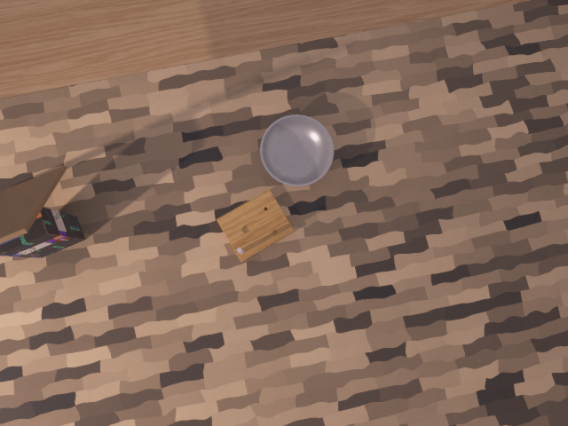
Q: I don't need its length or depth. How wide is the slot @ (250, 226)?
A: 1.0 centimeters
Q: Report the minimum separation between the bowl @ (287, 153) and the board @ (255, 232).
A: 2.1 centimeters
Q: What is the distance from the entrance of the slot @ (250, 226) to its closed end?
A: 0.4 centimeters
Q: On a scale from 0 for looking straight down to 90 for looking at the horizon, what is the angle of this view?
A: 8°
